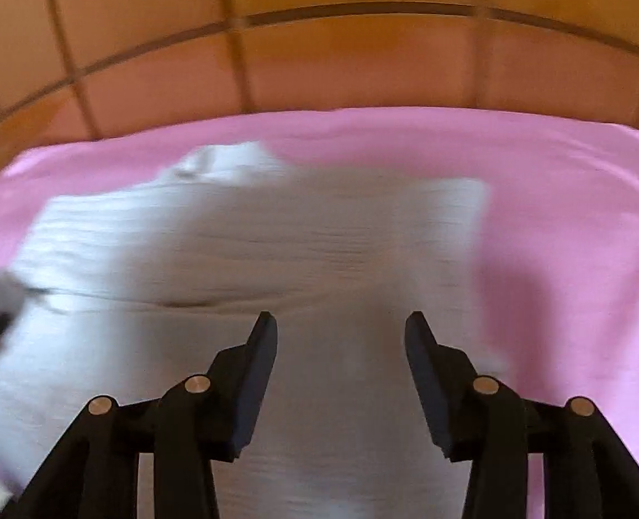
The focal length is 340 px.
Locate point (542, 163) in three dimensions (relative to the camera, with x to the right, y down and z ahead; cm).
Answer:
(25.5, -10.7, 31.9)

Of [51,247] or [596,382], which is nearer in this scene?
[596,382]

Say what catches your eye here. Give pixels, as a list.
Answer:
- sweater (255, 249)

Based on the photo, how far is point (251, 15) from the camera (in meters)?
0.40

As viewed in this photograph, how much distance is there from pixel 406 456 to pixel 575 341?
0.13 metres

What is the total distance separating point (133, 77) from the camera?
0.49 metres

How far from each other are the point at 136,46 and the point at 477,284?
2.026 ft

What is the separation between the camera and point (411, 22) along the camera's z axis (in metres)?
0.39

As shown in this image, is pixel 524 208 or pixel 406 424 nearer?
pixel 406 424

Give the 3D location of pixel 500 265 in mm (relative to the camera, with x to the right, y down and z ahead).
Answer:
(125, 6, 213)

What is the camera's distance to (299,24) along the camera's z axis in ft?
1.35

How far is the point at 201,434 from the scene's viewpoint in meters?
0.07

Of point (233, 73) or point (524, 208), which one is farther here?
point (233, 73)

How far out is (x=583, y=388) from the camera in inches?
5.59

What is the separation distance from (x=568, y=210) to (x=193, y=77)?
56.7 cm

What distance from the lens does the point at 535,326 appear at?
0.18 m

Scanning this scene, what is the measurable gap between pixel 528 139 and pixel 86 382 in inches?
20.89

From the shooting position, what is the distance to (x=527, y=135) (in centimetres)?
37.7
